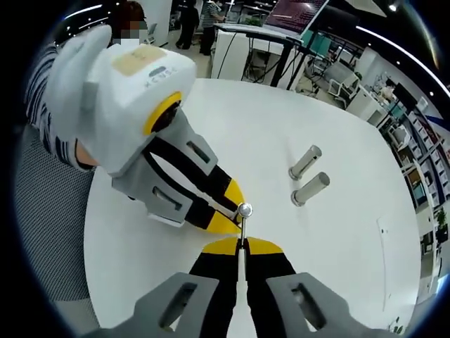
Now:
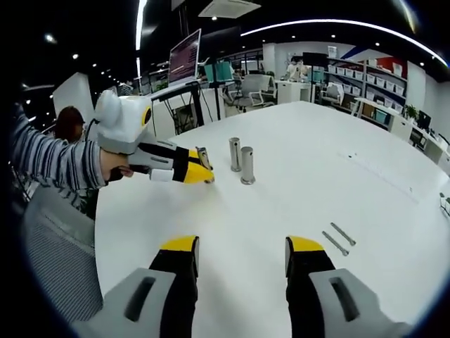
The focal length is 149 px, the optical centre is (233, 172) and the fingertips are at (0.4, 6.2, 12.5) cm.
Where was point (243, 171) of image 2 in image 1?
[301, 189]
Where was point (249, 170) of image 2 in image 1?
[309, 194]
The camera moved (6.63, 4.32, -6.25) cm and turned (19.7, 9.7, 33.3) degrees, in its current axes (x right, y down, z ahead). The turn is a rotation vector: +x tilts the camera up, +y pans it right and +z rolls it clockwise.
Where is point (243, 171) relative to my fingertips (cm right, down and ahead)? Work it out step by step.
Match in image 1: (301, 189)
Lens distortion: too large to triangulate
Estimated depth ≈ 25.4 cm
Right of the camera = (x − centre x) × depth ÷ focal length = (243 − 233) × 25.4 ÷ 149 = 1.7 cm
Down from the camera = (y − centre y) × depth ÷ focal length = (171 − 172) × 25.4 ÷ 149 = -0.2 cm
Offset = (right, down, depth) − fingertips = (1.7, -0.2, 25.4) − (0.4, 6.2, 12.5) = (1.3, -6.4, 12.9) cm
If I closed now, would that point be between the fingertips? no
